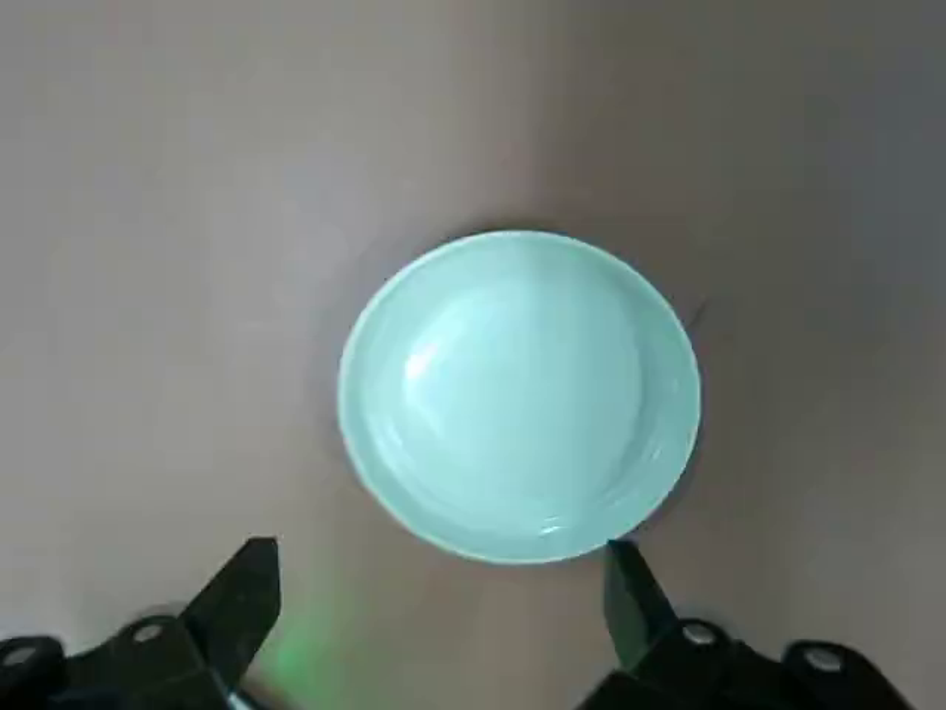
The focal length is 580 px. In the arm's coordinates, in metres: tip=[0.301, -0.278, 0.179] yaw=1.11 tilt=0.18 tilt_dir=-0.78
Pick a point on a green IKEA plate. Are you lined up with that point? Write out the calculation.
Green IKEA plate: pixel (521, 376)
Where the gripper would land: (483, 359)
Offset right in the image ≈ 0.021 m
Offset up in the image ≈ -0.009 m
Image right, in the arm's axes = (cos(yaw), sin(yaw)) = (cos(1.11), sin(1.11)) = (0.445, 0.896)
Image up, in the arm's axes = (-sin(yaw), cos(yaw)) = (-0.896, 0.445)
Move = offset right × image right + offset up × image up = 0.021 × (0.445, 0.896) + (-0.009) × (-0.896, 0.445) = (0.017, 0.015) m
New position = tip + move = (0.301, -0.278) + (0.017, 0.015) = (0.318, -0.263) m
Distance to move = √(0.017² + 0.015²) = 0.023 m
Lined up (within 0.02 m)? 0.023 ≥ 0.02, so no
